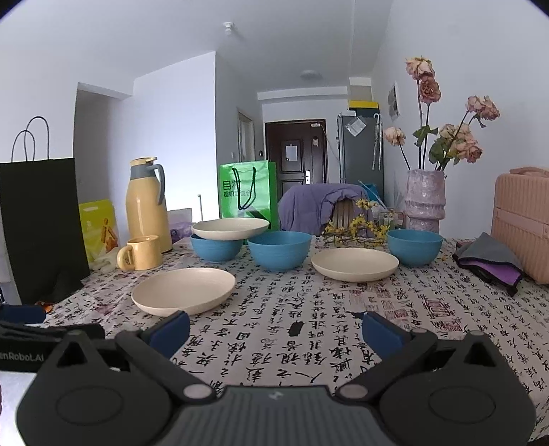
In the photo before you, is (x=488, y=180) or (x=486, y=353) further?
(x=488, y=180)

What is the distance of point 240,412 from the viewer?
45mm

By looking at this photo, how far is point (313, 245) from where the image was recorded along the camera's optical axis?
0.813 m

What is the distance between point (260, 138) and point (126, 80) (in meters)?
2.670

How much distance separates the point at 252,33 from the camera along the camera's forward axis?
2.445m

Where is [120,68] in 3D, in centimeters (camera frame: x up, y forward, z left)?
(216.0, 270.5, 206.3)

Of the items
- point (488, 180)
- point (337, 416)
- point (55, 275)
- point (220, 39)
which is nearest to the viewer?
point (337, 416)

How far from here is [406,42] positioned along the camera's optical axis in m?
1.510

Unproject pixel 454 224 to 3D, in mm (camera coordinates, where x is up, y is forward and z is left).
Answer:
(18, 1140, -923)

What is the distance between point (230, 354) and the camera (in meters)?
0.292

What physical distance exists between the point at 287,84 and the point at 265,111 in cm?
92.0

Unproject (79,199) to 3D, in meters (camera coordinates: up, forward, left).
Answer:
(0.491, 3.646, 3.311)

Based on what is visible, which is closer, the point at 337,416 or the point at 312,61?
the point at 337,416

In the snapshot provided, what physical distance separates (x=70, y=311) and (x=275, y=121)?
5092 mm

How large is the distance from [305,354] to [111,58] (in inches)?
146.02

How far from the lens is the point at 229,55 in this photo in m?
2.975

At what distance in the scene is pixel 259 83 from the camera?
410.8cm

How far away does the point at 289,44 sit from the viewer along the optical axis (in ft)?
8.953

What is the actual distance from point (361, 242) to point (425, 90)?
49.0cm

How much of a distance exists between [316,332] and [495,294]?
1.206 feet

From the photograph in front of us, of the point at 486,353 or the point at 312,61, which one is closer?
the point at 486,353

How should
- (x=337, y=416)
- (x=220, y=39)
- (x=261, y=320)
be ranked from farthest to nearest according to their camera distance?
(x=220, y=39)
(x=261, y=320)
(x=337, y=416)

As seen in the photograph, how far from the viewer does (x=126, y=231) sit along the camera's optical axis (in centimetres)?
351.7
